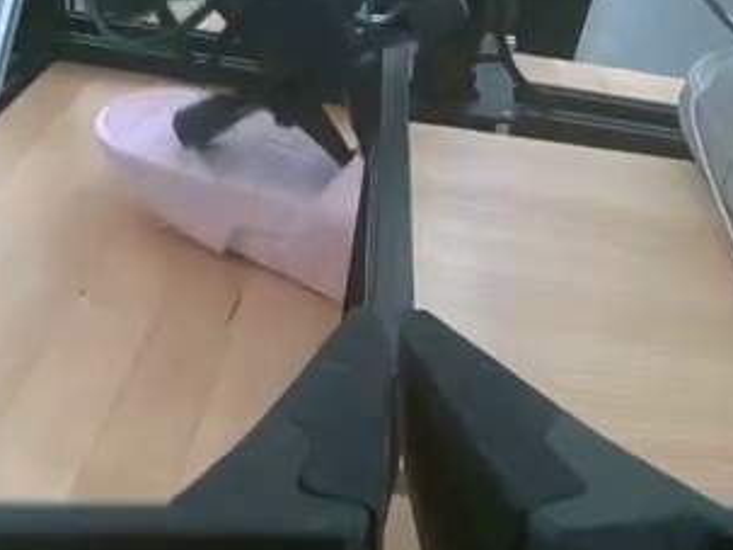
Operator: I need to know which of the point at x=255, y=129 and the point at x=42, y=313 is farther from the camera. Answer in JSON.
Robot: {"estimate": "point at x=255, y=129"}
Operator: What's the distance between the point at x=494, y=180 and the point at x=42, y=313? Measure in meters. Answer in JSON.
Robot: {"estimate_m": 0.263}
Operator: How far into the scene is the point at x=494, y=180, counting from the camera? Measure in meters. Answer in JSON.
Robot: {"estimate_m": 0.328}
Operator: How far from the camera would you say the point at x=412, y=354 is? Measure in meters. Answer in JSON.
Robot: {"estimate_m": 0.089}
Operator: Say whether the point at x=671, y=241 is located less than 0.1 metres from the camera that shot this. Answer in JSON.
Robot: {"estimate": false}
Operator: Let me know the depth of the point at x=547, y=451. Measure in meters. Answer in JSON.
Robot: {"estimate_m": 0.067}
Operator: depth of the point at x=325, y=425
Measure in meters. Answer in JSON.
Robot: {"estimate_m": 0.071}
